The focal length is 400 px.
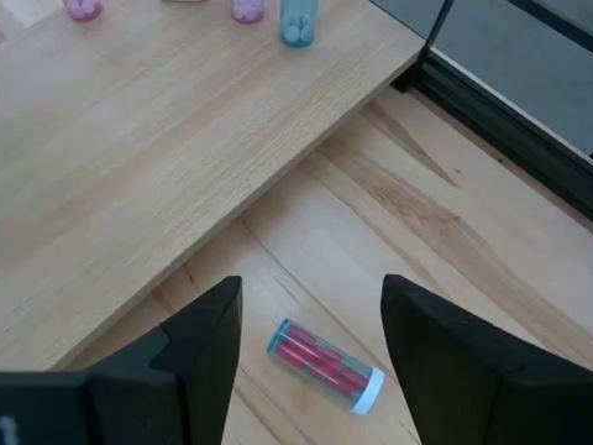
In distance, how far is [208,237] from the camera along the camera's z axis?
0.725 feet

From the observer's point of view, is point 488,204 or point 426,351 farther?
point 488,204

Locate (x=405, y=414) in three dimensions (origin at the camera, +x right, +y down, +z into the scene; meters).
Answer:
(0.062, 0.109, 0.230)

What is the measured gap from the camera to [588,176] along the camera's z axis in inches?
10.99

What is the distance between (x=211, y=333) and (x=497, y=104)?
292 mm

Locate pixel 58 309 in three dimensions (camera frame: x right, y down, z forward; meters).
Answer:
(-0.120, 0.044, 0.195)

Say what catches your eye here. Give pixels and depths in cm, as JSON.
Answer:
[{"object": "shelf", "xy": [122, 161], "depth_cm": 22.9}]

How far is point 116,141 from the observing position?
23.3cm

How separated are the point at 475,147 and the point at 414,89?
0.064 m

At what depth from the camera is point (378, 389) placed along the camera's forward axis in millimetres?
211

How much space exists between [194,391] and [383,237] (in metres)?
0.219

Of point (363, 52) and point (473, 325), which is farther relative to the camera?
point (363, 52)

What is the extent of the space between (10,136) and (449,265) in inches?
11.15

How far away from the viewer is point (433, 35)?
268 mm

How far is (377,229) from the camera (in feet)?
0.892

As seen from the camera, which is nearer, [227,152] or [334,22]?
[227,152]

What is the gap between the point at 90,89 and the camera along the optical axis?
0.246m

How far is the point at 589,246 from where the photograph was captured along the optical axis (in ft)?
0.907
